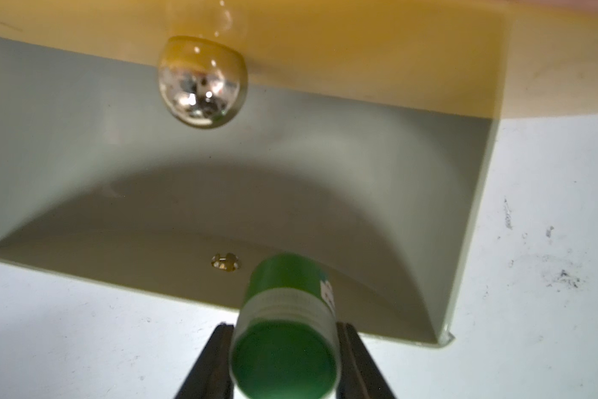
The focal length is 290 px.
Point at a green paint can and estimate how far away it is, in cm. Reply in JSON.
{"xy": [285, 359], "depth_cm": 7.7}
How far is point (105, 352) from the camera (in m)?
0.244
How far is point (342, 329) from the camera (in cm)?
9.1
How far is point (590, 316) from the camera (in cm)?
22.0
